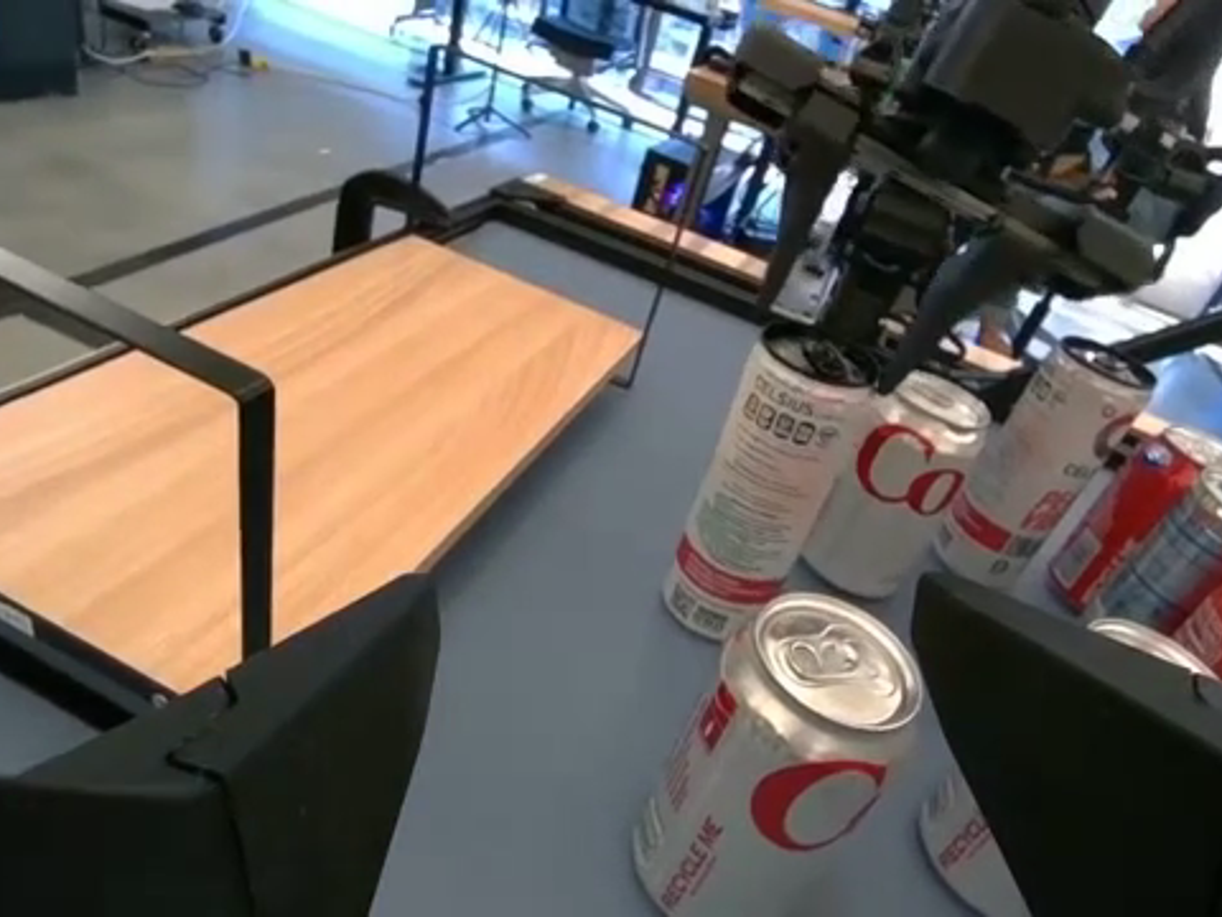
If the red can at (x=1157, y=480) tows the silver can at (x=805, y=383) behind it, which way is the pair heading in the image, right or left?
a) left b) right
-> b)
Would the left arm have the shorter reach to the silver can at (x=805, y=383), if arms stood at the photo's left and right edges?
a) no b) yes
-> a)
